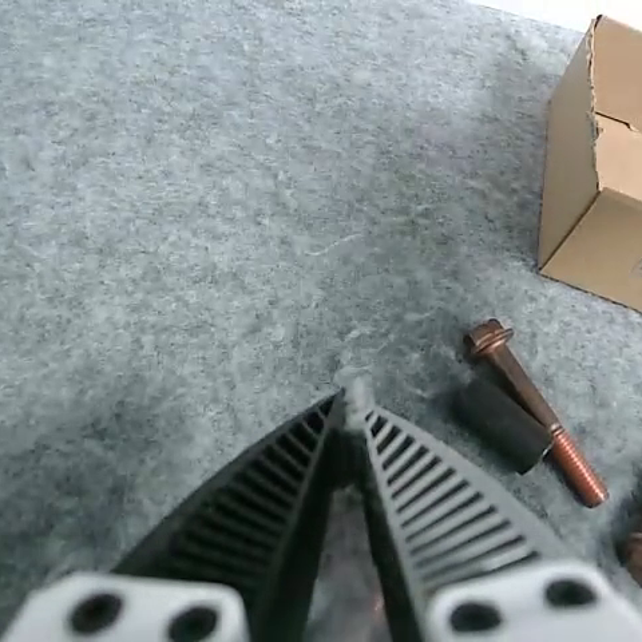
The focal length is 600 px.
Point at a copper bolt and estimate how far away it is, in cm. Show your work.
Location: (486, 340)
Endpoints: (477, 325), (608, 496)
Size in pixels = √((608 − 477)² + (496 − 325)²) = 215 px
True size ≈ 7.5 cm
Distance = focal length × true size / size in pixels = 600 × 7.5 / 215 = 20.9 cm
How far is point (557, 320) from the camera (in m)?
0.26
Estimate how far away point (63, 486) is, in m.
0.17
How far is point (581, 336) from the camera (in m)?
0.26
